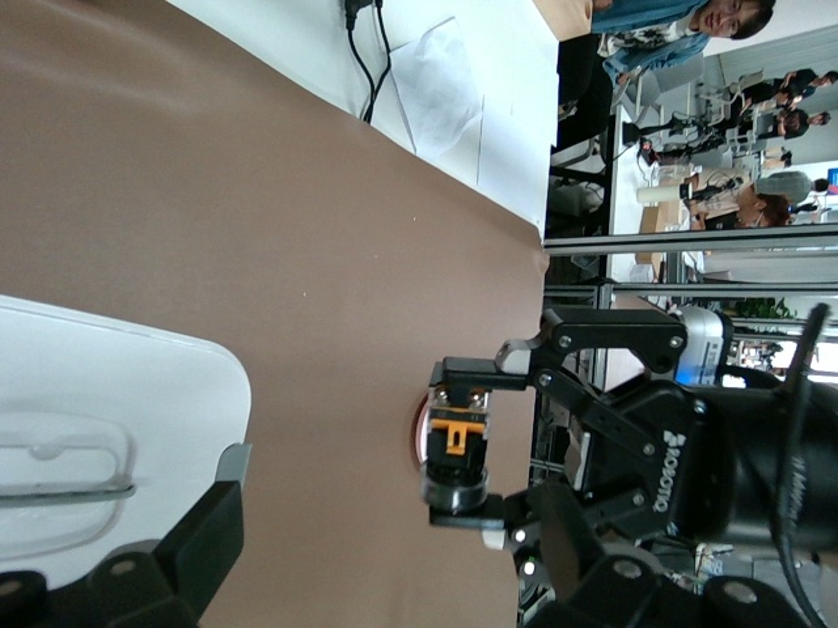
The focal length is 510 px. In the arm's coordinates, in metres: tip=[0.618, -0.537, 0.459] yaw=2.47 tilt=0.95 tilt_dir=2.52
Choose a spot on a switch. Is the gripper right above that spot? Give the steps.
Switch: pixel (456, 450)
Spot straight below the gripper: (42, 405)
Offset right in the image ≈ 0.075 m
Offset up in the image ≈ -0.004 m
Image right, in the arm's axes = (cos(yaw), sin(yaw)) = (cos(2.47), sin(2.47)) = (-0.783, 0.622)
Image up, in the arm's axes = (-sin(yaw), cos(yaw)) = (-0.622, -0.783)
Move = offset right × image right + offset up × image up = 0.075 × (-0.783, 0.622) + (-0.004) × (-0.622, -0.783) = (-0.056, 0.050) m
New position = tip + move = (0.618, -0.537) + (-0.056, 0.050) = (0.562, -0.487) m
Distance to move = √((-0.056)² + 0.050²) = 0.075 m
Lined up (within 0.02 m)? 0.075 ≥ 0.02, so no
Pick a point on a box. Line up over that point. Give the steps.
Box: pixel (118, 393)
Spot straight below the gripper: (42, 405)
Offset right in the image ≈ 0.048 m
Offset up in the image ≈ 0.000 m
Image right, in the arm's axes = (cos(yaw), sin(yaw)) = (cos(2.47), sin(2.47)) = (-0.783, 0.622)
Image up, in the arm's axes = (-sin(yaw), cos(yaw)) = (-0.622, -0.783)
Move = offset right × image right + offset up × image up = 0.048 × (-0.783, 0.622) + 0.000 × (-0.622, -0.783) = (-0.038, 0.030) m
New position = tip + move = (0.618, -0.537) + (-0.038, 0.030) = (0.580, -0.507) m
Distance to move = √((-0.038)² + 0.030²) = 0.048 m
Lined up before moving (within 0.02 m)? 0.048 ≥ 0.02, so no
